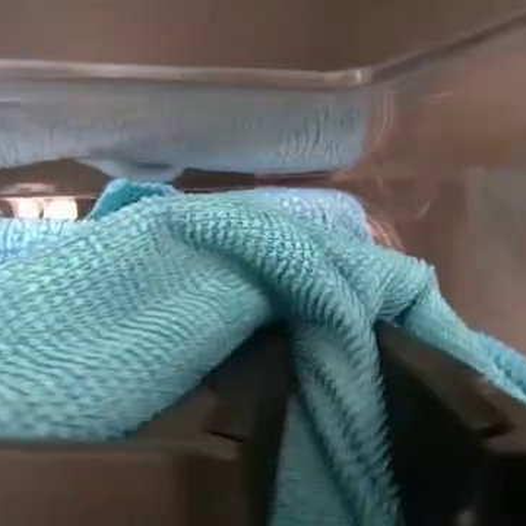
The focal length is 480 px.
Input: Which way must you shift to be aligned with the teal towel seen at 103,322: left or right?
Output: That's left.
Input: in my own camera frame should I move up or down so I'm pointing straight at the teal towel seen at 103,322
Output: Up, in the image.
